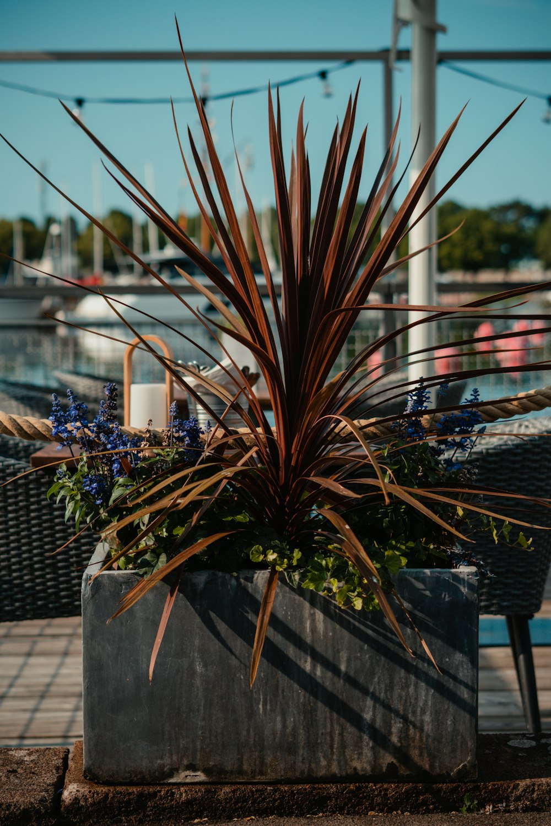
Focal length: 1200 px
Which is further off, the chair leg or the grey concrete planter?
chair leg
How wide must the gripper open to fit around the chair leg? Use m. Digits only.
0.04
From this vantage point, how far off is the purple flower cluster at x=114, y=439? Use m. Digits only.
2.08
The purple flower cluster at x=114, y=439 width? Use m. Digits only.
0.26
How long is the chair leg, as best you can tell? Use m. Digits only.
0.26
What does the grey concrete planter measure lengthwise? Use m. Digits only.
0.63
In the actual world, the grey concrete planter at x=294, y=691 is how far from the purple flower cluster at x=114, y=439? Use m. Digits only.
0.53
